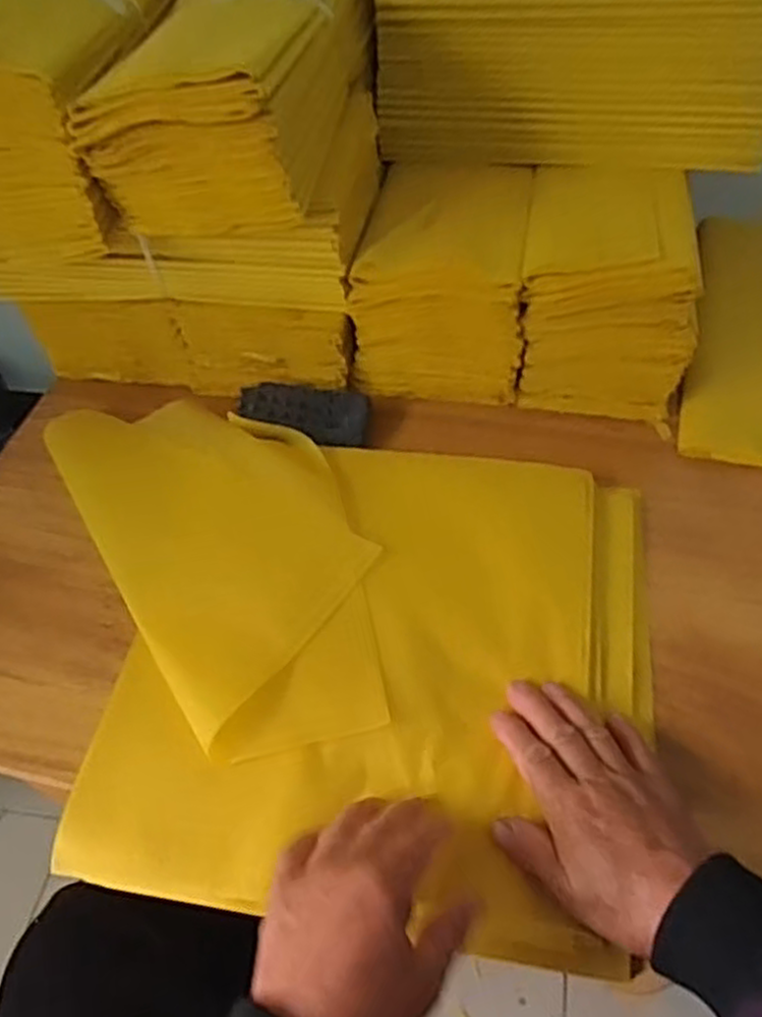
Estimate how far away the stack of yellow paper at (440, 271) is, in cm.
64.1
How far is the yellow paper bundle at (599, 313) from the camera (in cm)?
61.8
